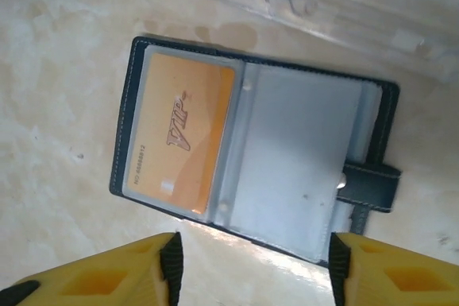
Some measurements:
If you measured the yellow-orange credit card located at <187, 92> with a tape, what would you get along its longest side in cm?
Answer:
roughly 8.5 centimetres
